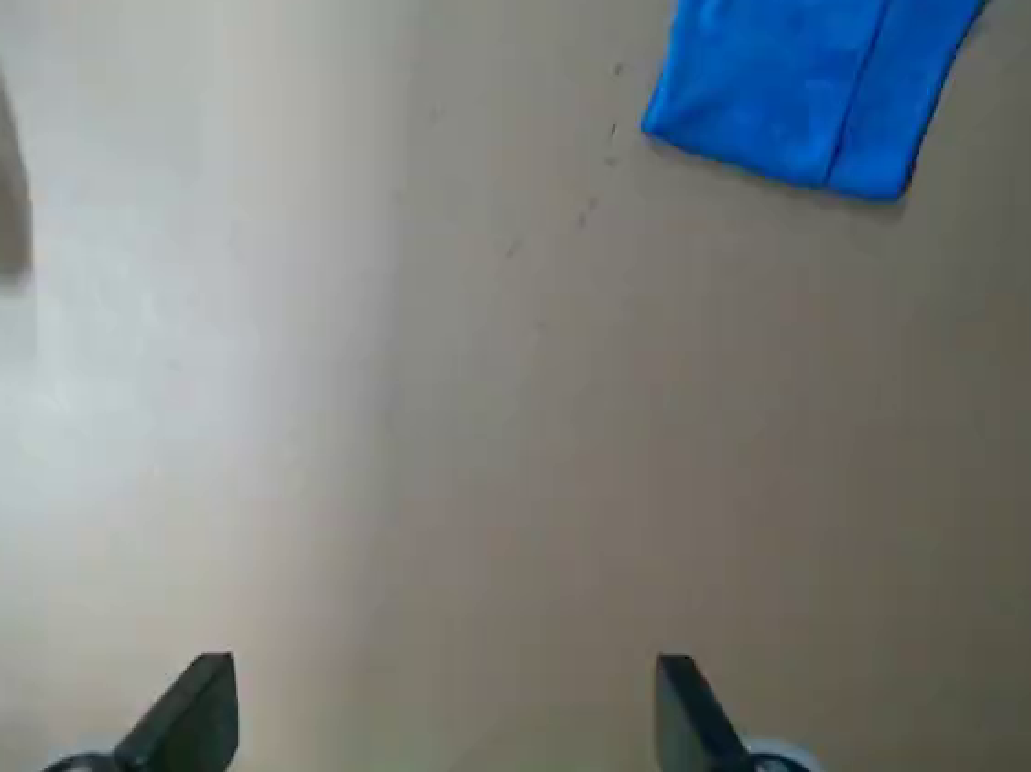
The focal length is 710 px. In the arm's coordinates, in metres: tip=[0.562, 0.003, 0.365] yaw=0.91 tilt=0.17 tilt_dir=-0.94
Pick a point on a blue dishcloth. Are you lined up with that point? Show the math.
Blue dishcloth: at (803, 79)
Where the gripper would land: (503, 349)
Gap right in the picture: about 0.186 m
Gap up in the picture: about 0.173 m
Picture right, in the arm's axes = (cos(yaw), sin(yaw)) = (cos(0.91), sin(0.91)) = (0.614, 0.790)
Picture up, in the arm's axes = (-sin(yaw), cos(yaw)) = (-0.790, 0.614)
Move = gap right * picture right + gap up * picture up = 0.186 * (0.614, 0.790) + 0.173 * (-0.790, 0.614) = (-0.022, 0.253) m
Goal = tip + move = (0.562, 0.003) + (-0.022, 0.253) = (0.540, 0.256) m
Length of the move = sqrt((-0.022)^2 + 0.253^2) = 0.254 m
Lined up (within 0.02 m)? 0.254 >= 0.02, so no
